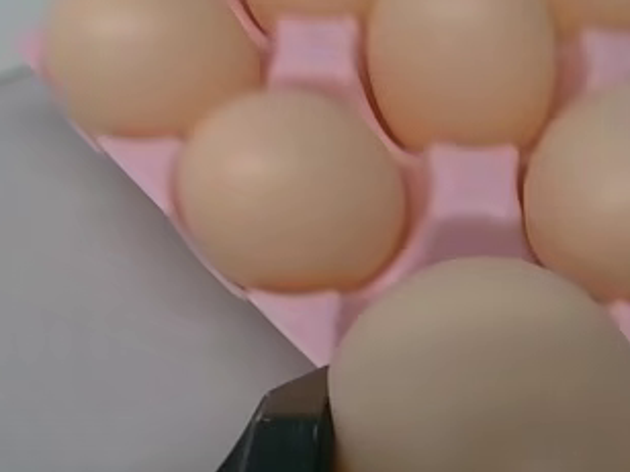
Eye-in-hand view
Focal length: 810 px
With col = int(2 * x / width), which index would the pink egg carton at (465, 193) get, column 0 or column 1?
Answer:
Column 1.
In photo terms, if a rope tied to the pink egg carton at (465, 193) is pulled rightwards, does the pink egg carton at (465, 193) move away from the centre or toward the centre?
Answer:
Away from the centre.
